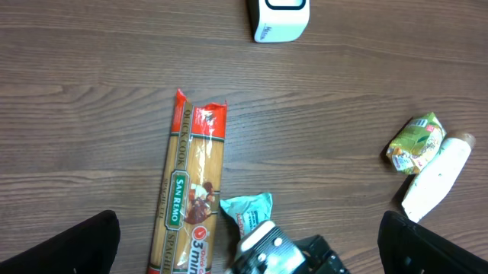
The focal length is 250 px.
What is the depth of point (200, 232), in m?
0.334
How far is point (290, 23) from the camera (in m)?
0.404
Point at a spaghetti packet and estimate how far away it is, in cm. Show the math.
Location: (181, 250)
Endpoints: (163, 181), (219, 189)
Span in the image = √((219 - 163)² + (189 - 181)²) = 57 px
Physical span ≈ 8.0 cm
Depth = focal length × physical span / span in the image = 250 × 8.0 / 57 = 35.1 cm
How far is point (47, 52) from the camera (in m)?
0.354
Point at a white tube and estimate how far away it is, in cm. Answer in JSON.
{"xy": [432, 182], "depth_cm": 44.7}
